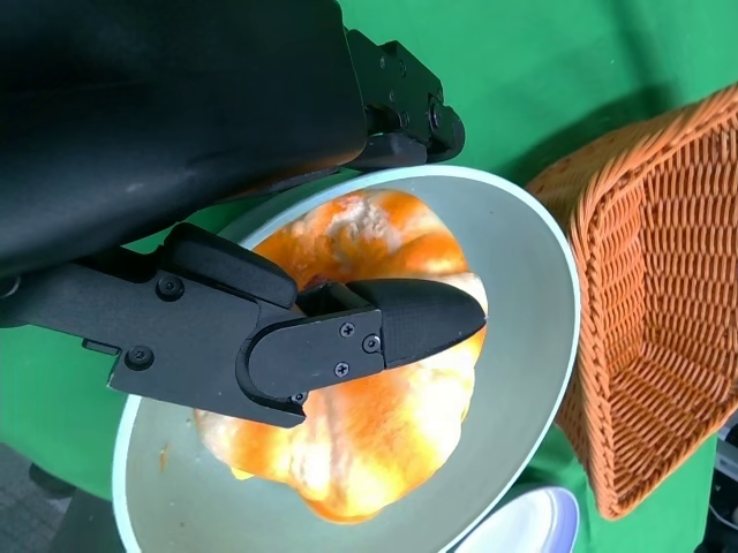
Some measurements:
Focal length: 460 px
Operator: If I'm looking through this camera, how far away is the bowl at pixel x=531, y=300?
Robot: I'd say 0.241 m.
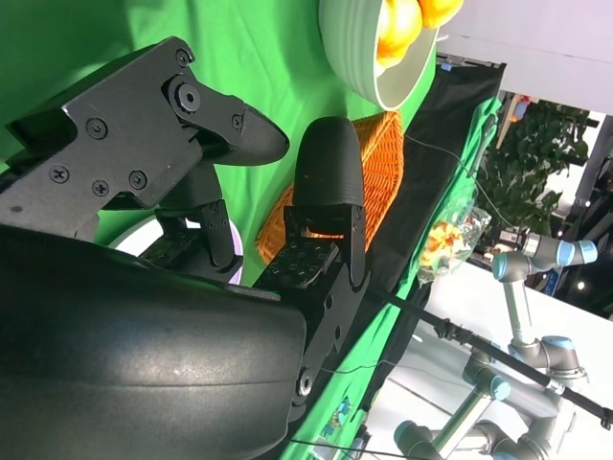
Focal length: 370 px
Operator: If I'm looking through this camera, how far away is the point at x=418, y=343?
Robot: I'd say 1.554 m.
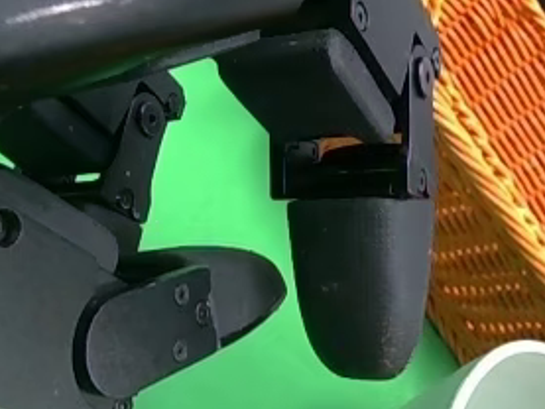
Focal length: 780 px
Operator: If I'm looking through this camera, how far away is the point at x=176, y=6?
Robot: I'd say 0.082 m.
